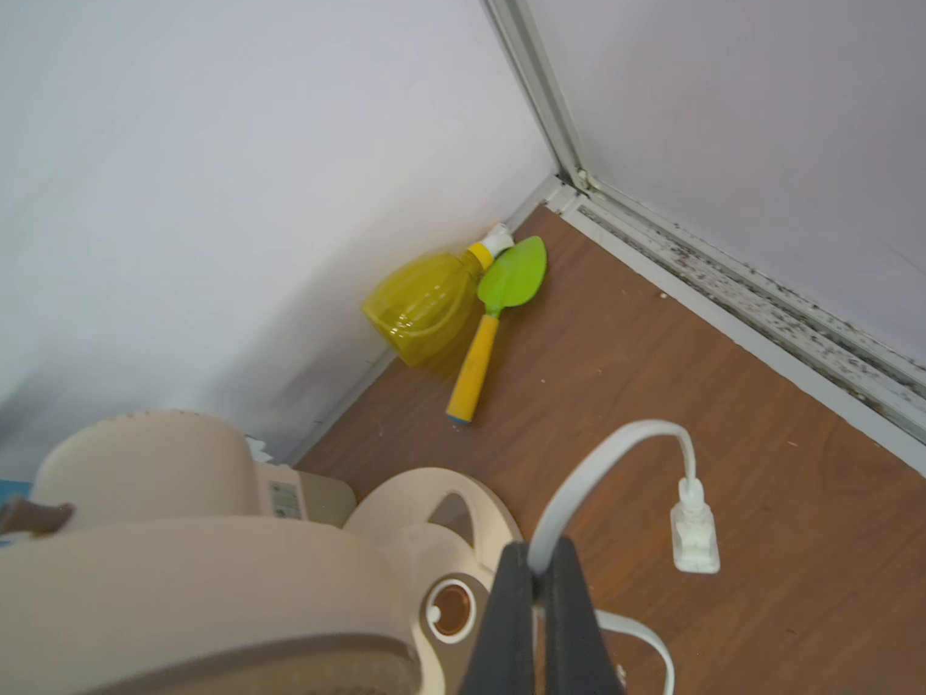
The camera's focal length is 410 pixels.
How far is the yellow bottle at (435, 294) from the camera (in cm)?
44.0
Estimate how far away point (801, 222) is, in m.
0.305
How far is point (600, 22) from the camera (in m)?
0.324
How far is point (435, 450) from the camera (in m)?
0.413
